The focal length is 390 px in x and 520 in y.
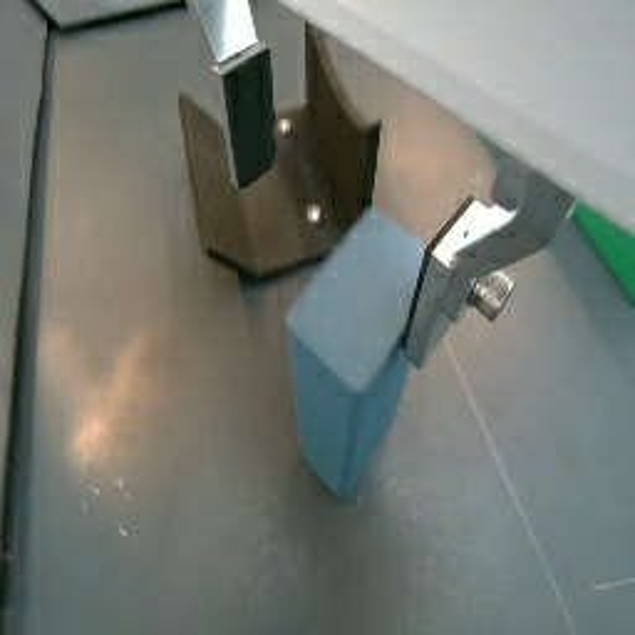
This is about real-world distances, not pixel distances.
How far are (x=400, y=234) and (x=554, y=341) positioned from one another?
0.154 metres

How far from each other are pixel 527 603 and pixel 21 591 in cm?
24.0

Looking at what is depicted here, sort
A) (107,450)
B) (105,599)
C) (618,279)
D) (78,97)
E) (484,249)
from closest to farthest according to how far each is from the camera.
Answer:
(484,249) → (105,599) → (107,450) → (618,279) → (78,97)

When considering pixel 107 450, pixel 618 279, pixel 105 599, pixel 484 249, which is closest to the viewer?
pixel 484 249

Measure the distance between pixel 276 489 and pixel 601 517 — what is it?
16.5cm

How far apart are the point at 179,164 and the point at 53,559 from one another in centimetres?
21.6

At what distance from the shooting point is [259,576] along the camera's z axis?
18.6 centimetres

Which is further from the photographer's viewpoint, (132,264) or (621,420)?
(132,264)

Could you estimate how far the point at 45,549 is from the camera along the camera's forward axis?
192mm

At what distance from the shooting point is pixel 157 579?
18.6 cm

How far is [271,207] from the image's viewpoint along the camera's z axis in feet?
0.906

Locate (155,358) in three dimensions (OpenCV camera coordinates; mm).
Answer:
(-95, 19, 236)

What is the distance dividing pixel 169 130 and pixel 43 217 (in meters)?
0.109

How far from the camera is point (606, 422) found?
0.698 feet

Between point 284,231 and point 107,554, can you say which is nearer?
point 107,554

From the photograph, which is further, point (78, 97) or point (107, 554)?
point (78, 97)

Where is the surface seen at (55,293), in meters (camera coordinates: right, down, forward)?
(-0.171, -0.012, 0.257)

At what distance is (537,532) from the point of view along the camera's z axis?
0.191 meters

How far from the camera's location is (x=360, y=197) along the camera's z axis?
0.788 feet

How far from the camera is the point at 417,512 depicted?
196 mm

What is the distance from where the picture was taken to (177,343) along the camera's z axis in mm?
240

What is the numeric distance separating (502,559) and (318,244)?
0.170m

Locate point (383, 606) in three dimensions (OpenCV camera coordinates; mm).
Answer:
(34, 101, 179)
